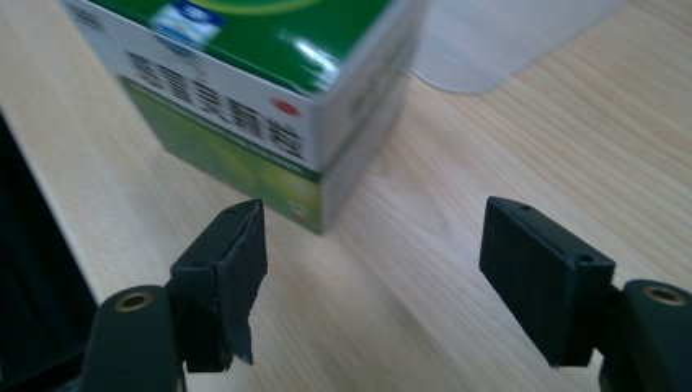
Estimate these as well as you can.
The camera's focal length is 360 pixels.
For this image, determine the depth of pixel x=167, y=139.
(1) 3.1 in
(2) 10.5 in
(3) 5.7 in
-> 3
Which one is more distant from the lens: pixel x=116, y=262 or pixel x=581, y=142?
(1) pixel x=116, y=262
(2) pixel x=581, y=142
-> 2
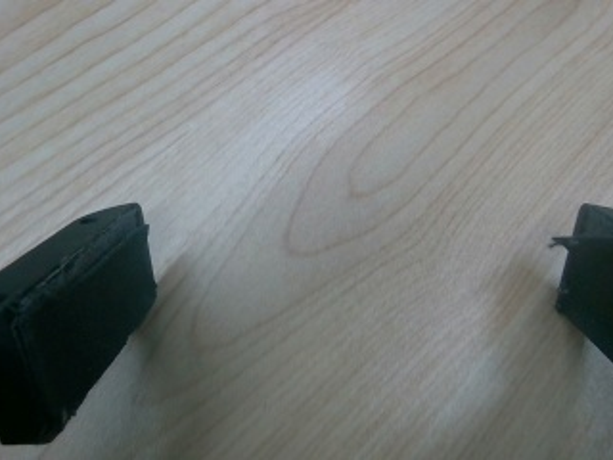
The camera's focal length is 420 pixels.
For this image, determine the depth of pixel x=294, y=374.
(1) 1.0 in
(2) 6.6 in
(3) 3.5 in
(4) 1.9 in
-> 3
